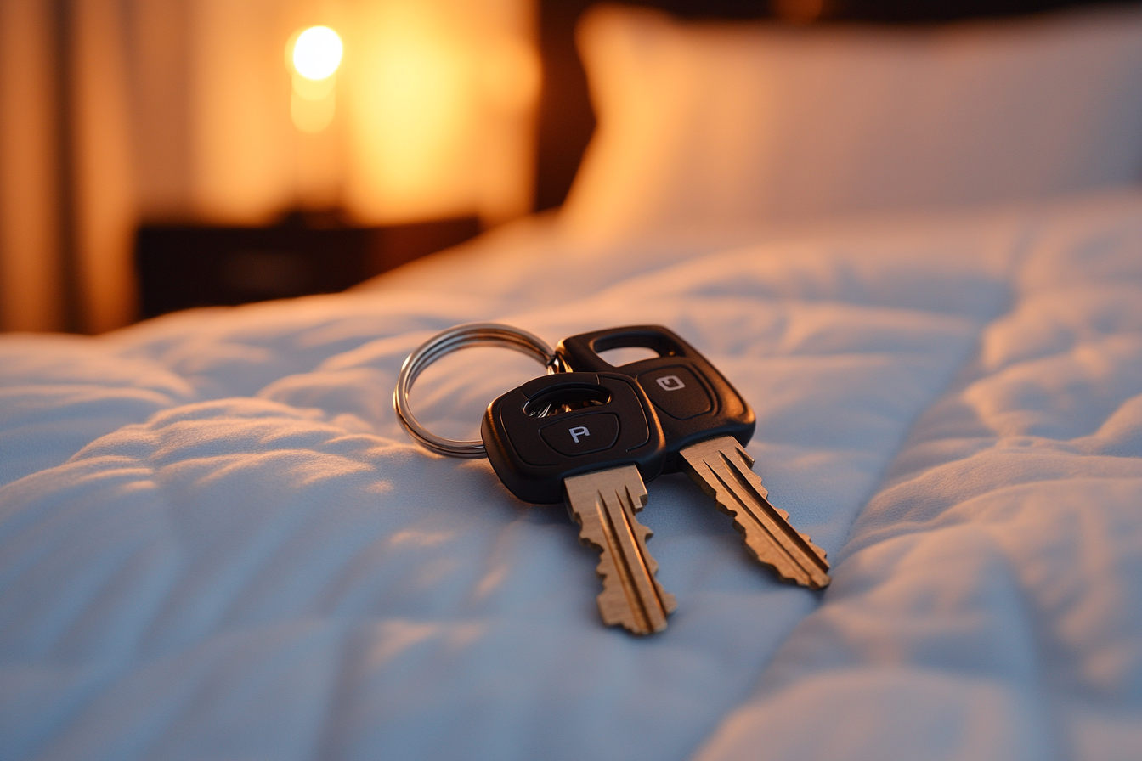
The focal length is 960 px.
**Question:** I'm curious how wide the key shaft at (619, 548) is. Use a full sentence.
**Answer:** The real width of the key shaft at (619, 548) is roughly 1.2cm.

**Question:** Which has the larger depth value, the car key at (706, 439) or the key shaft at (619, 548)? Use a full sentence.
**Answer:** Looking at the car key at (706, 439) and the key shaft at (619, 548), the one further back is the car key.

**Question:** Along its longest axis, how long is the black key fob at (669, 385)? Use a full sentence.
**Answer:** The real-world length of the black key fob at (669, 385) comes to approximately 4.3cm.

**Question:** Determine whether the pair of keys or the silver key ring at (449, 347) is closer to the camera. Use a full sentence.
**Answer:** Depth-wise, of the pair of keys and the silver key ring at (449, 347), the nearer is the pair of keys.

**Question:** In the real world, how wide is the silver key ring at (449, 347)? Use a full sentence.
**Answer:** The true width of the silver key ring at (449, 347) is 3.4cm.

